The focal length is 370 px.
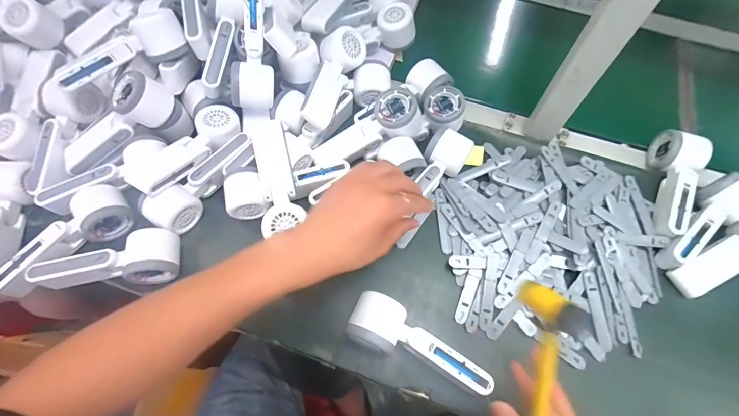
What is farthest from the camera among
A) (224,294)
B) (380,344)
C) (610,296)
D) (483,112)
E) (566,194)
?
(483,112)

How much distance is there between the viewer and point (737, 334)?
45.6 cm

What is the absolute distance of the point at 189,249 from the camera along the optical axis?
1.597ft

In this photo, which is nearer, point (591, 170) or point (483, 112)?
point (591, 170)

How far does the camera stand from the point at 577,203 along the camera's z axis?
0.501 metres

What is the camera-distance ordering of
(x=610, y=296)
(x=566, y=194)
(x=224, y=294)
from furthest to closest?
(x=566, y=194), (x=610, y=296), (x=224, y=294)

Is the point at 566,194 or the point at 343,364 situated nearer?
the point at 343,364

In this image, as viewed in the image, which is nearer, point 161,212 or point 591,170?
point 161,212

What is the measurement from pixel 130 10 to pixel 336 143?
35.5cm

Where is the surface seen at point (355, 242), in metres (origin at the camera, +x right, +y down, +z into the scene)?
(-0.012, 0.031, 0.324)

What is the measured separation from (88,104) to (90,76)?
0.074 m

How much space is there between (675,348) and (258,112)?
629 mm

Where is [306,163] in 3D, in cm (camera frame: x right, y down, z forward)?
(-8.8, -6.2, 51.1)

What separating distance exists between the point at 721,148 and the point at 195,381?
177.6 centimetres

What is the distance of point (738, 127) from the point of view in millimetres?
1203

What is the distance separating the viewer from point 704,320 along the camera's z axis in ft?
1.507

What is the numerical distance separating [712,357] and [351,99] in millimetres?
579

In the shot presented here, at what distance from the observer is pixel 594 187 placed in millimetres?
516

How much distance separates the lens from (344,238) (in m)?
0.320

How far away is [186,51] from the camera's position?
49.5 centimetres

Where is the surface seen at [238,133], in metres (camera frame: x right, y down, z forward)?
(-0.184, -0.105, 0.511)

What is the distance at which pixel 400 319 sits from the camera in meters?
0.419

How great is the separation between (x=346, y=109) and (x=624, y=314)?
460 mm
